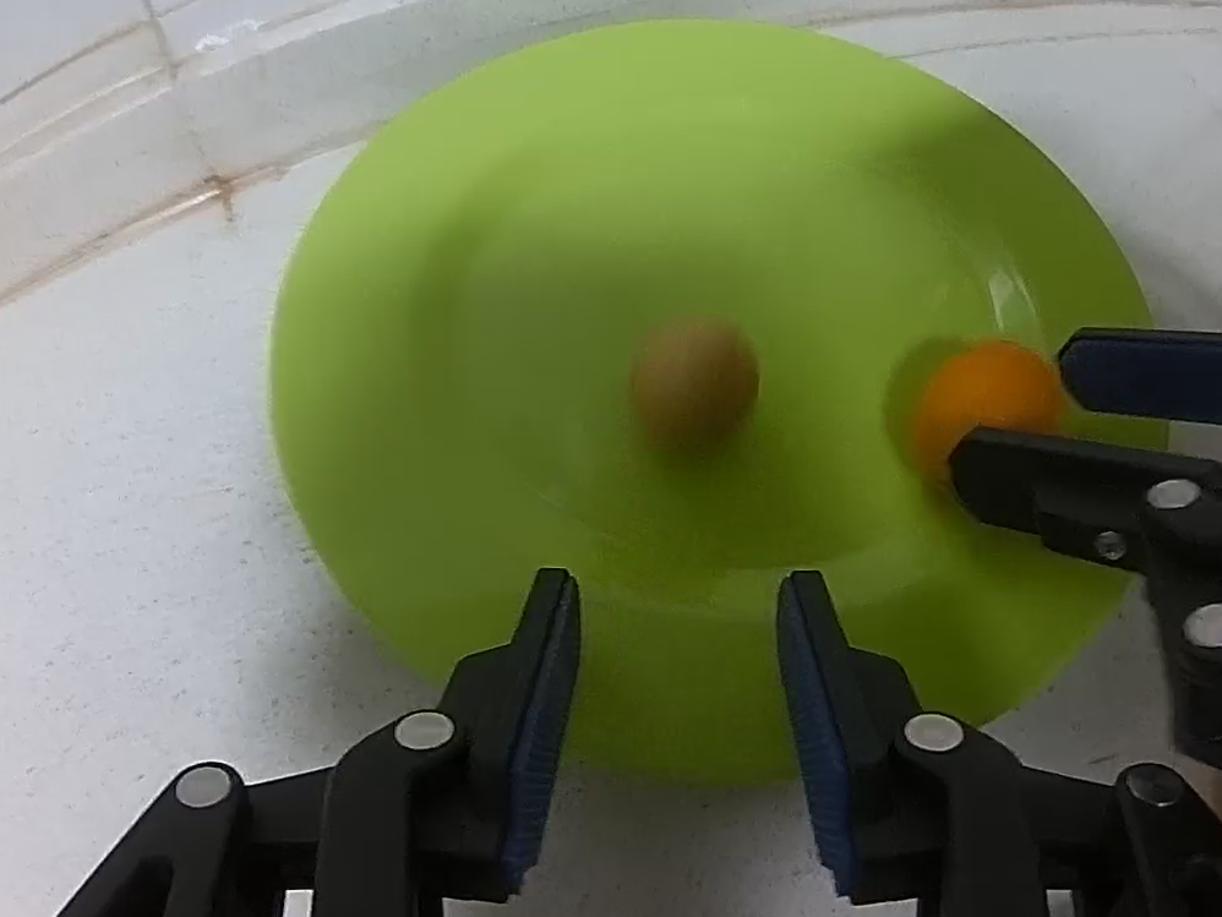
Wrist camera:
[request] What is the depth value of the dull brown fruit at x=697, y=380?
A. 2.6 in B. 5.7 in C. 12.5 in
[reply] B
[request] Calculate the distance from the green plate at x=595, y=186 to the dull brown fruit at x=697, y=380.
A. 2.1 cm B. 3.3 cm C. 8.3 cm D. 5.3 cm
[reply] C
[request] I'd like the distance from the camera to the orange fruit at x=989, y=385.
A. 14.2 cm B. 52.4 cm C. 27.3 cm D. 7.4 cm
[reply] A
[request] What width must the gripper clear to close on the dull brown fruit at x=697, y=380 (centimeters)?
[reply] 2.6 cm
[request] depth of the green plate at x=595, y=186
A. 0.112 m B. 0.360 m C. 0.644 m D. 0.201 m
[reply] D
